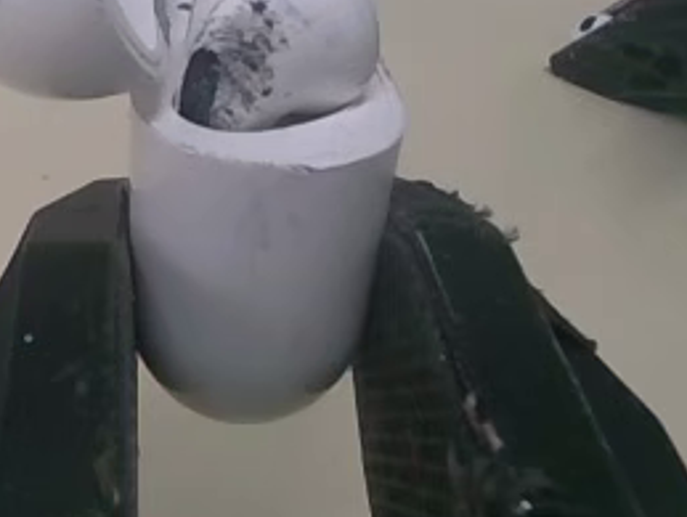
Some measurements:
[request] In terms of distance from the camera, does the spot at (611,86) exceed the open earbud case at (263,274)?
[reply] yep
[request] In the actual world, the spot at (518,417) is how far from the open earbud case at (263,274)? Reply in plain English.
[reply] It comes to 0.020 m.
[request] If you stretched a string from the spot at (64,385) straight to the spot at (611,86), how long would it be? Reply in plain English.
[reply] Close to 0.221 m.
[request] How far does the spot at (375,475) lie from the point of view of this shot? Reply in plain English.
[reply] I'd estimate 0.082 m.
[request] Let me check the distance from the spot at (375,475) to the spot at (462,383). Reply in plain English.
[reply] Close to 0.017 m.
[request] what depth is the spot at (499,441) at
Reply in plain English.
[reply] Depth: 0.066 m.
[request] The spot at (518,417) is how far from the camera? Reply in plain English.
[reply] Roughly 0.068 m from the viewpoint.
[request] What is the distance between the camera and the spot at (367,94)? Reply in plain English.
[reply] It's roughly 0.077 m from the lens.
